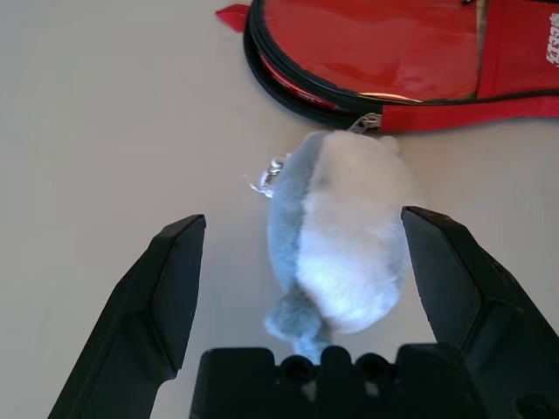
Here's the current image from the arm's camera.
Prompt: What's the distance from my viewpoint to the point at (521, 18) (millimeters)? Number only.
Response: 225

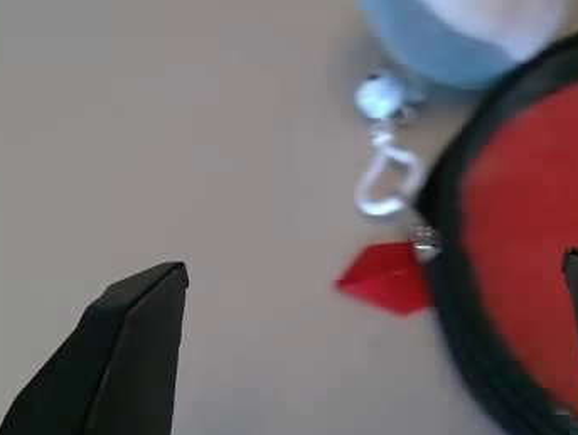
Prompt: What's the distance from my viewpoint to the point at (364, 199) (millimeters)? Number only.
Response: 244

